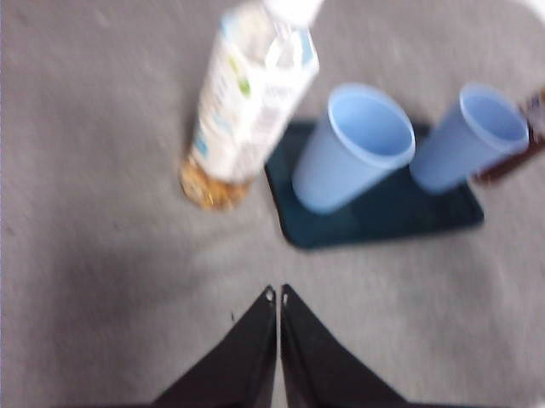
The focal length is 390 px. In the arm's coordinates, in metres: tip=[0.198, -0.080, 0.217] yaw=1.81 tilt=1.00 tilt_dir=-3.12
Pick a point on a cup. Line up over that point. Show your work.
Cup: pixel (362, 139)
Going straight down, the gripper lands at: (193, 401)
Gap right in the image ≈ 0.128 m
Gap up in the image ≈ 0.224 m
Image right, in the arm's axes = (cos(yaw), sin(yaw)) = (cos(1.81), sin(1.81)) = (-0.237, 0.972)
Image up, in the arm's axes = (-sin(yaw), cos(yaw)) = (-0.972, -0.237)
Move = gap right · image right + gap up · image up = 0.128 · (-0.237, 0.972) + 0.224 · (-0.972, -0.237) = (-0.248, 0.071) m
Goal = tip + move = (0.198, -0.080) + (-0.248, 0.071) = (-0.050, -0.009) m
Length of the move = √((-0.248)² + 0.071²) = 0.258 m
Lined up before moving (within 0.02 m)? 0.258 ≥ 0.02, so no
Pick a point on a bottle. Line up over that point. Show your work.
Bottle: pixel (264, 65)
Going straight down, the gripper lands at: (193, 401)
Gap right in the image ≈ -0.001 m
Gap up in the image ≈ 0.154 m
Image right, in the arm's axes = (cos(yaw), sin(yaw)) = (cos(1.81), sin(1.81)) = (-0.237, 0.972)
Image up, in the arm's axes = (-sin(yaw), cos(yaw)) = (-0.972, -0.237)
Move = gap right · image right + gap up · image up = -0.001 · (-0.237, 0.972) + 0.154 · (-0.972, -0.237) = (-0.149, -0.037) m
Goal = tip + move = (0.198, -0.080) + (-0.149, -0.037) = (0.049, -0.117) m
Length of the move = √((-0.149)² + (-0.037)²) = 0.154 m
Lined up before moving (within 0.02 m)? 0.154 ≥ 0.02, so no
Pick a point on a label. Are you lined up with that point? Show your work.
Label: pixel (249, 101)
Going straight down, the gripper lands at: (193, 401)
Gap right in the image ≈ -0.003 m
Gap up in the image ≈ 0.153 m
Image right, in the arm's axes = (cos(yaw), sin(yaw)) = (cos(1.81), sin(1.81)) = (-0.237, 0.972)
Image up, in the arm's axes = (-sin(yaw), cos(yaw)) = (-0.972, -0.237)
Move = gap right · image right + gap up · image up = -0.003 · (-0.237, 0.972) + 0.153 · (-0.972, -0.237) = (-0.148, -0.039) m
Goal = tip + move = (0.198, -0.080) + (-0.148, -0.039) = (0.050, -0.119) m
Length of the move = √((-0.148)² + (-0.039)²) = 0.153 m
Lined up (within 0.02 m)? 0.153 ≥ 0.02, so no
